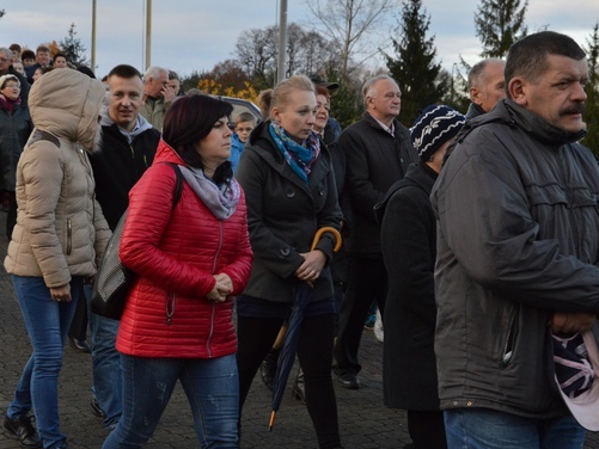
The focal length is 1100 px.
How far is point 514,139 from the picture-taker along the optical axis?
345cm

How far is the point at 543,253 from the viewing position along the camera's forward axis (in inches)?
127

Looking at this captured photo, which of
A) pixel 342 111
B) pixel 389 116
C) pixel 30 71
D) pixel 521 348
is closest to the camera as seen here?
pixel 521 348

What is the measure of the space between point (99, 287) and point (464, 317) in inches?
77.1

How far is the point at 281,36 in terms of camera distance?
2749cm

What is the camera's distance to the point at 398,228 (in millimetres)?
4558

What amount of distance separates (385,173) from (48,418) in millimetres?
3294

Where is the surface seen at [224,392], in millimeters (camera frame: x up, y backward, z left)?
(-710, -4645, 319)

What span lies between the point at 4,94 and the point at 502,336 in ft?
36.9

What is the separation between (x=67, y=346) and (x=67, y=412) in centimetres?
210

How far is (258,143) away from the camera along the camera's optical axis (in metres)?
6.09

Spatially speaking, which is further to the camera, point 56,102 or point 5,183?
point 5,183

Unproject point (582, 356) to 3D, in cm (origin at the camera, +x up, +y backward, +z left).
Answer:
(-41, -342, -88)

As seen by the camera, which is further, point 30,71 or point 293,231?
point 30,71

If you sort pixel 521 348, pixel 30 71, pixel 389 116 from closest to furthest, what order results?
pixel 521 348, pixel 389 116, pixel 30 71

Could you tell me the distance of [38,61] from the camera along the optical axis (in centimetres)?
2065

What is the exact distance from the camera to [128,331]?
4656mm

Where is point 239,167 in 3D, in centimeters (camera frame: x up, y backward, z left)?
(31, -604, 33)

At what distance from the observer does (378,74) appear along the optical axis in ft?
26.9

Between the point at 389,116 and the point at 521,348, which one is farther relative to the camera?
the point at 389,116

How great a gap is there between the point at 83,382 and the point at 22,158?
2550 millimetres

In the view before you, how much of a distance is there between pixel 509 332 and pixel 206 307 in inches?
66.6

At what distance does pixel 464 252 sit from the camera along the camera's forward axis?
3351 mm
